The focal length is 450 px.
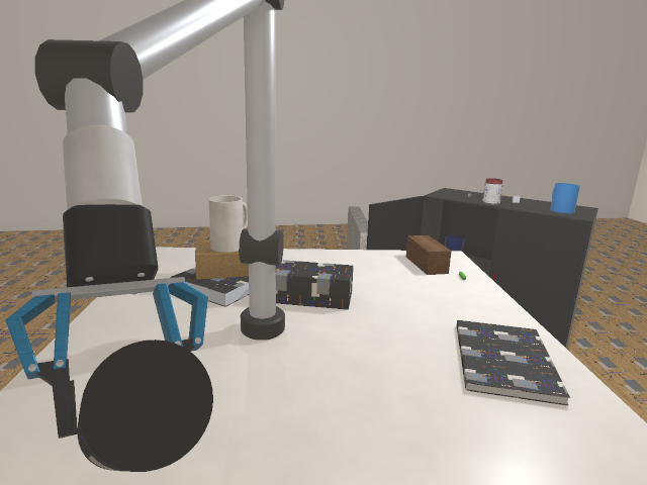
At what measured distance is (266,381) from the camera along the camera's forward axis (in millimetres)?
664

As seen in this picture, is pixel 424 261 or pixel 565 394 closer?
pixel 565 394

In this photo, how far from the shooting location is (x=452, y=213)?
85.89 inches

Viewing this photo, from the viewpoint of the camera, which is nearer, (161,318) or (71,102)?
(161,318)

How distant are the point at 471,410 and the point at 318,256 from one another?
2.168 ft

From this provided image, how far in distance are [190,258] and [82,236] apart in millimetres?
865

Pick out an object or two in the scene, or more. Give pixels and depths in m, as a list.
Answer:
- mug (226,222): 0.935 m
- bottle (145,407): 0.213 m
- box (313,284): 0.895 m
- book (509,363): 0.707 m

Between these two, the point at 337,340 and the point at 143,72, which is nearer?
the point at 143,72

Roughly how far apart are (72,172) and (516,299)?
1800 millimetres

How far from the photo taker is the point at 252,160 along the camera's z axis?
0.699m

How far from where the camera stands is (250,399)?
623 millimetres

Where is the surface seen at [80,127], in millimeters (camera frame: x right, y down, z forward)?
(-192, -91, 355)

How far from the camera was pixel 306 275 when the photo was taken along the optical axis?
0.901 meters

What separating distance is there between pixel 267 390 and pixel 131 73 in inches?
17.56

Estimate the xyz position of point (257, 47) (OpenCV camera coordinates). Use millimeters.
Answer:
(-96, -281, 648)

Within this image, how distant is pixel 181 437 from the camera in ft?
0.706

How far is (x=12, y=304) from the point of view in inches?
87.89

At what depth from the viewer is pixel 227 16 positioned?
0.547 m
